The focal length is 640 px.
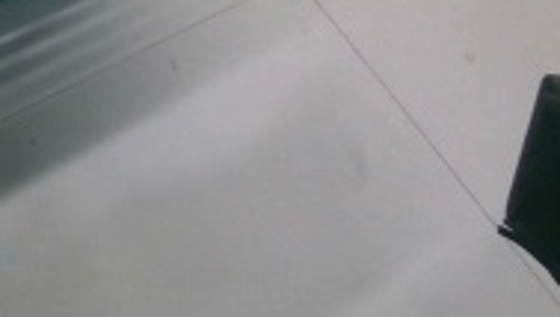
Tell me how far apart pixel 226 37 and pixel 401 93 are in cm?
4.3

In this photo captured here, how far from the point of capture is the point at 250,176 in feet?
0.453

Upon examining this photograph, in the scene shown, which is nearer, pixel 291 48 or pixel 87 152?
pixel 87 152

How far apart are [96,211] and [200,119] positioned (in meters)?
0.031

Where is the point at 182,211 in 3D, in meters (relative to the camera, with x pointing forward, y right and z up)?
(0.130, -0.020, -0.011)

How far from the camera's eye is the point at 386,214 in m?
0.145

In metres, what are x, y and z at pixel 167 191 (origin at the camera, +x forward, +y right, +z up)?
(0.131, -0.023, -0.007)

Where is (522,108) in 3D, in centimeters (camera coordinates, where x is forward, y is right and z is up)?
(16.8, 5.7, 1.2)

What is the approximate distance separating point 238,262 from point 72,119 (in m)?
0.045

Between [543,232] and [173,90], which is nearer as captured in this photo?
[543,232]

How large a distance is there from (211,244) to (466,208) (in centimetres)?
5.9

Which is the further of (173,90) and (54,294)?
(173,90)

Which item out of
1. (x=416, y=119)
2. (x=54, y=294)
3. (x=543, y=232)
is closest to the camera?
(x=543, y=232)

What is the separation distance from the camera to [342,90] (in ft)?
0.506

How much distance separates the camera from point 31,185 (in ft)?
0.398

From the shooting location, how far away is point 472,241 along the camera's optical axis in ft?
0.490

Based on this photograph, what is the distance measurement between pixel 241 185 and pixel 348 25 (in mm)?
52

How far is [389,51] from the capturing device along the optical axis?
16.3 centimetres

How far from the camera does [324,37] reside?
15.9cm

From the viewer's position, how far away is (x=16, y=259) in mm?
115

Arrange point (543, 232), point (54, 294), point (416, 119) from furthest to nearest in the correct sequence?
point (416, 119) → point (54, 294) → point (543, 232)

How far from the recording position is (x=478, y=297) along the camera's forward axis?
14.5cm
